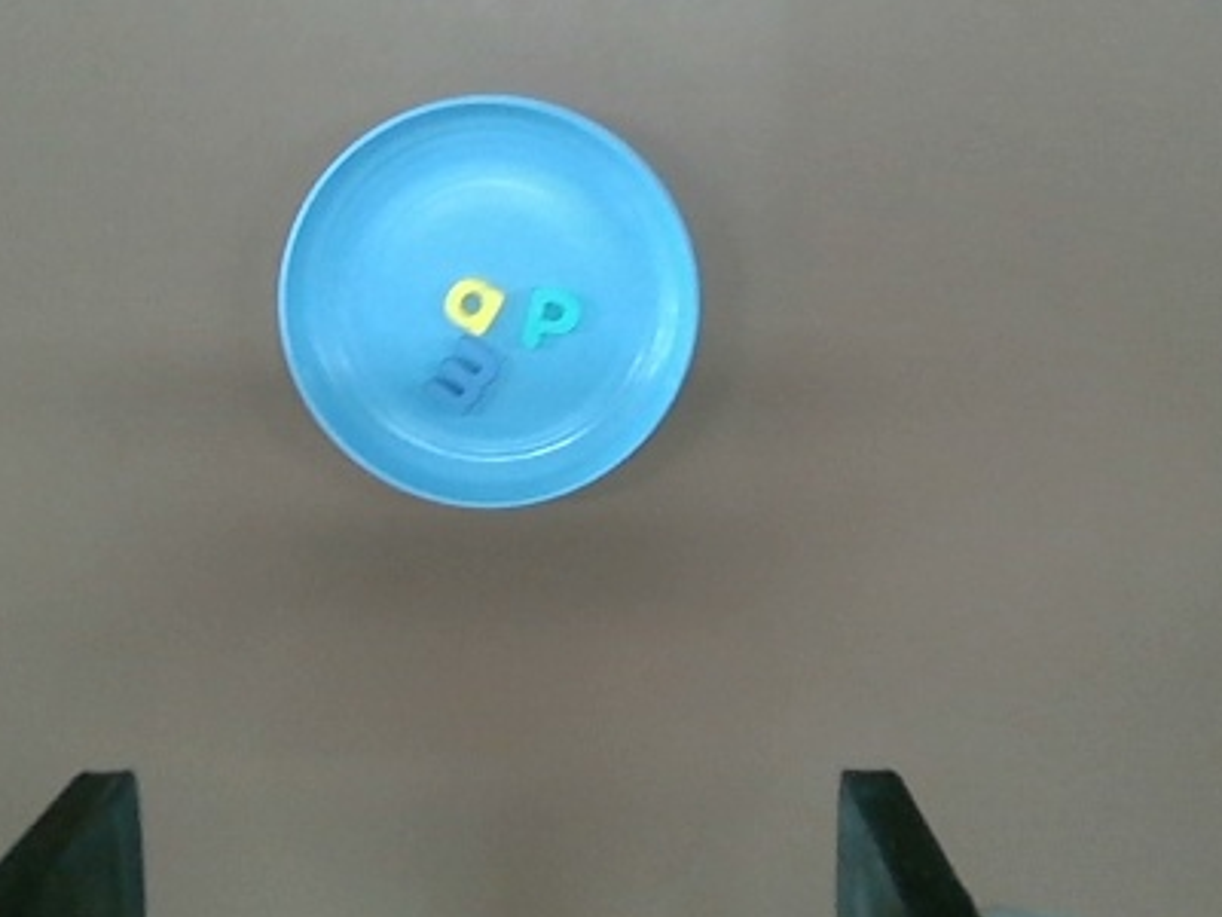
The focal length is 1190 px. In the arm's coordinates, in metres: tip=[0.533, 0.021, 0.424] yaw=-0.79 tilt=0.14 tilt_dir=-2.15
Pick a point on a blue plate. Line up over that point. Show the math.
Blue plate: pixel (380, 264)
Going straight down, the gripper lands at: (519, 280)
Offset right in the picture ≈ -0.067 m
Offset up in the picture ≈ 0.010 m
Picture right, in the arm's axes = (cos(yaw), sin(yaw)) = (cos(-0.79), sin(-0.79)) = (0.704, -0.710)
Picture up, in the arm's axes = (-sin(yaw), cos(yaw)) = (0.710, 0.704)
Move = offset right × picture right + offset up × picture up = -0.067 × (0.704, -0.710) + 0.010 × (0.710, 0.704) = (-0.040, 0.055) m
New position = tip + move = (0.533, 0.021) + (-0.040, 0.055) = (0.493, 0.076) m
Distance to move = √((-0.040)² + 0.055²) = 0.068 m
Lined up before moving (within 0.02 m)? 0.068 ≥ 0.02, so no
